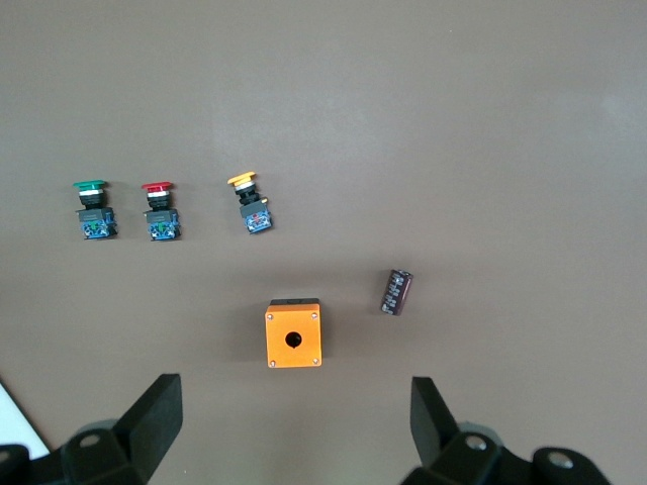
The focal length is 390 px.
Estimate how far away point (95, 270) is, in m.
0.563
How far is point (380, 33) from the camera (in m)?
0.525
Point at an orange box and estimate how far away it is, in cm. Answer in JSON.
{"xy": [293, 320], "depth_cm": 51.7}
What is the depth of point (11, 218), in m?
0.549
